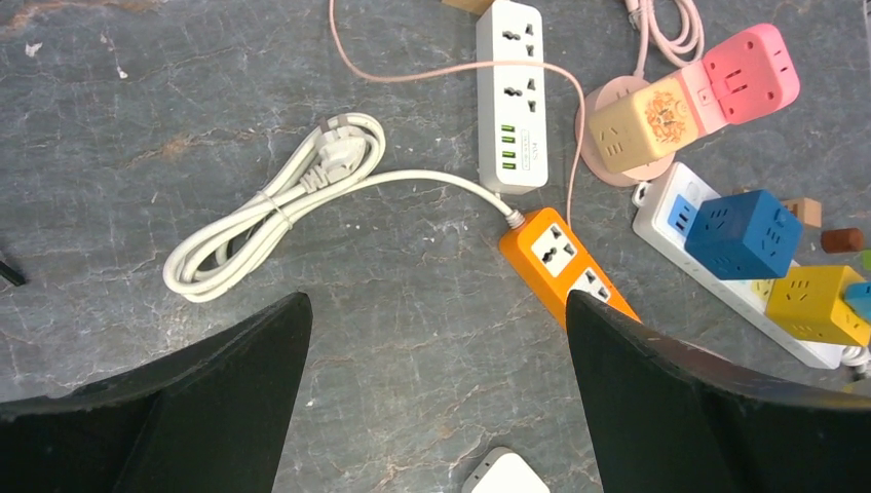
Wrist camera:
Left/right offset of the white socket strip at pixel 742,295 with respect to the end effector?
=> 304mm to the right
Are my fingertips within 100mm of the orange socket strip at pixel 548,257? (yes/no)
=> no
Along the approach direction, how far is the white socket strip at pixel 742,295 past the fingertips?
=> 162mm
